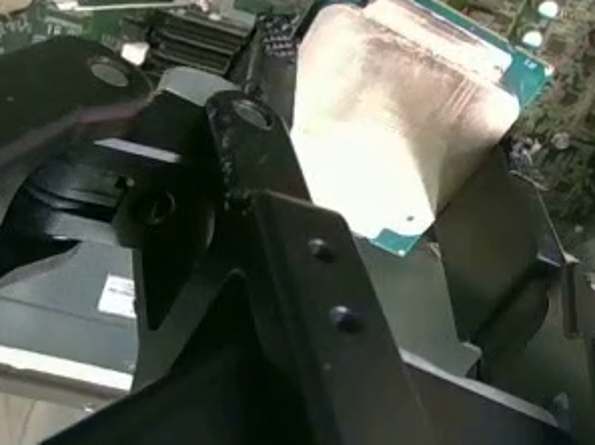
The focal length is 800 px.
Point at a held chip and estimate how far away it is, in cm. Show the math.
Location: (393, 119)
Edges: (297, 60), (476, 163)
Size in pixels = √((476 - 297)² + (163 - 60)²) = 207 px
True size ≈ 4.0 cm
Distance from the camera = focal length · true size / size in pixels = 800 · 4.0 / 207 = 15.5 cm
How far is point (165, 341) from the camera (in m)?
0.100
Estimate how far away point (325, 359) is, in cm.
7.1
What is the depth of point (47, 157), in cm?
9.0
